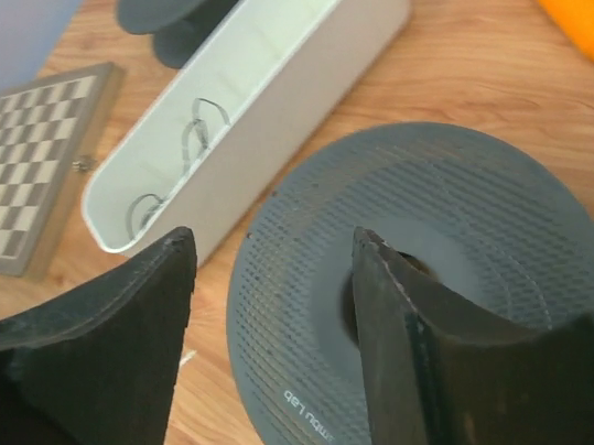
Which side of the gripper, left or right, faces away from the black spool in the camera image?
Left
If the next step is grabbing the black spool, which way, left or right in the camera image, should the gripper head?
Right
